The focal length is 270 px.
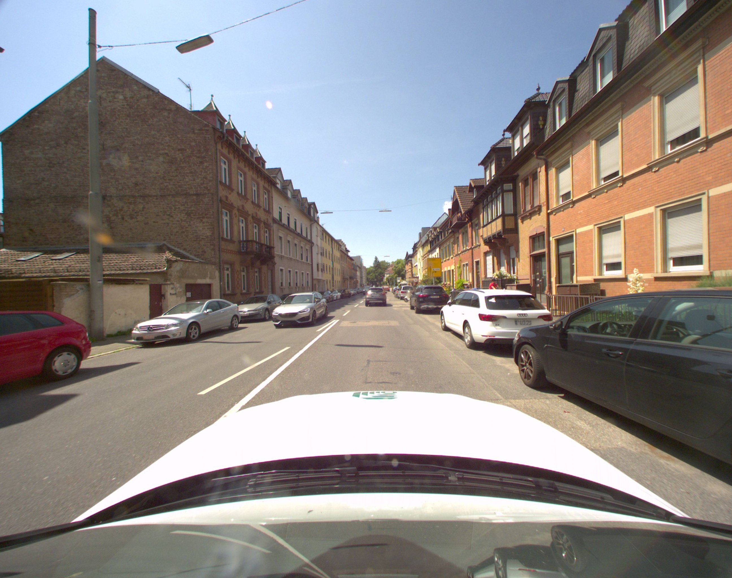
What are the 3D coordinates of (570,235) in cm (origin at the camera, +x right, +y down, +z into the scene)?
(872, -226, 1202)

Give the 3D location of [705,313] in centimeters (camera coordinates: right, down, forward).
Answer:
(303, 24, 248)

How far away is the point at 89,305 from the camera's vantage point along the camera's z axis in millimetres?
9839

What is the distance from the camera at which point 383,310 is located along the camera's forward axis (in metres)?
18.4

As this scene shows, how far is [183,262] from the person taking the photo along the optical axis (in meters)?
14.4

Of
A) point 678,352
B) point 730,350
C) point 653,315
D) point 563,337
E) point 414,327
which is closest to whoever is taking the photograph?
point 730,350

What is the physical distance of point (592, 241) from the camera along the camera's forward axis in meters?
10.6

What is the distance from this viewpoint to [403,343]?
760cm

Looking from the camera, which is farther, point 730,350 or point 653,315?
point 653,315

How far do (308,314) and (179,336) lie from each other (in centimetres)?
467

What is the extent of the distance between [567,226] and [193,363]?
1468 centimetres

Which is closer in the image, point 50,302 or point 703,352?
point 703,352

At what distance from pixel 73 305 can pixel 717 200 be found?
18.8 metres

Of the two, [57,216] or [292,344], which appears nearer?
[292,344]

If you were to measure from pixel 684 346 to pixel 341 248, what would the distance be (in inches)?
2758

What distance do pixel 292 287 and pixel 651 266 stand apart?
28846 mm

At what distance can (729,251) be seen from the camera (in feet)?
20.9

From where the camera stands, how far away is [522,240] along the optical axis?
631 inches

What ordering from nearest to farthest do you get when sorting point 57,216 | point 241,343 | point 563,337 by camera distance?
point 563,337
point 241,343
point 57,216

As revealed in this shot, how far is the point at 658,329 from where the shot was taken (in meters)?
2.58

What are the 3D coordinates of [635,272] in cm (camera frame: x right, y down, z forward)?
(798, -45, 826)

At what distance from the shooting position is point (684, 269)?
751 centimetres

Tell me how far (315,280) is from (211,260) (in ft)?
79.1
